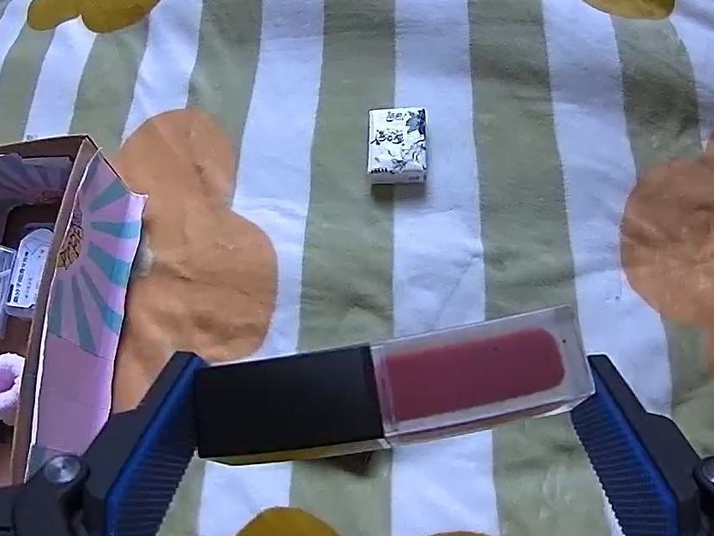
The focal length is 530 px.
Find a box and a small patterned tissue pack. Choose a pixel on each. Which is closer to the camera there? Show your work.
Box: at (79, 273), depth ≈ 34.1 cm
Small patterned tissue pack: at (398, 153), depth ≈ 42.2 cm
Compare the depths: 34.1 < 42.2
Closer to the camera: box
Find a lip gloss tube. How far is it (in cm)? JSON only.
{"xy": [387, 393], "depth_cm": 9.8}
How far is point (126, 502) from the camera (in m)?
0.068
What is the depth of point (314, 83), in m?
0.481
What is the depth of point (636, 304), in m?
0.375
